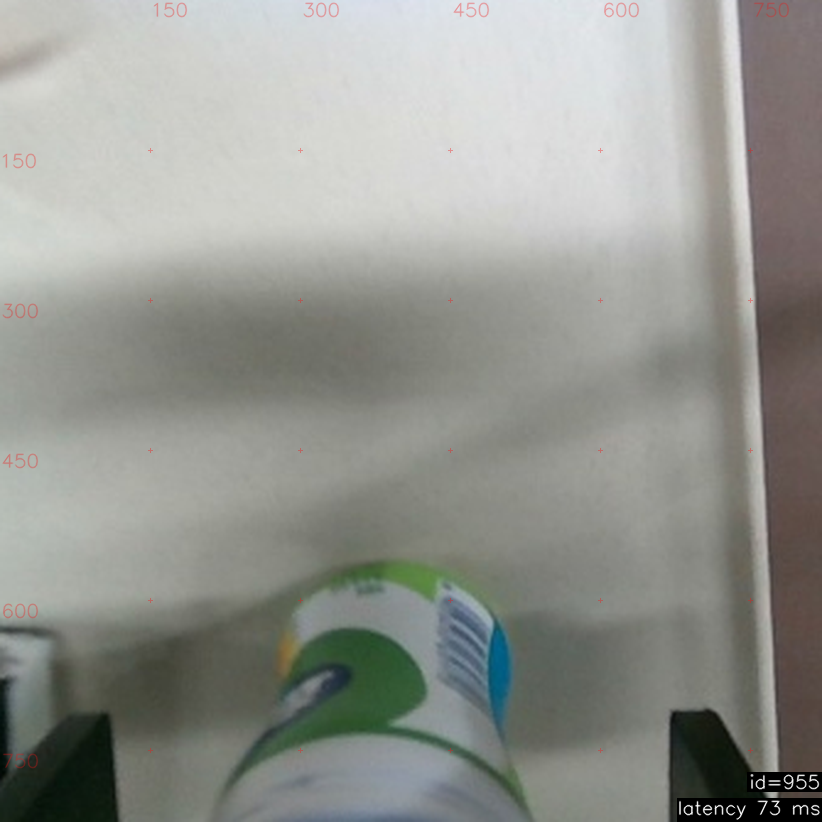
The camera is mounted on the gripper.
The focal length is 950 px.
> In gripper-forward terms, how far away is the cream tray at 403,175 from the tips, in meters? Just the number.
0.041
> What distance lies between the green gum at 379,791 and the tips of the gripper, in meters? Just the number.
0.025
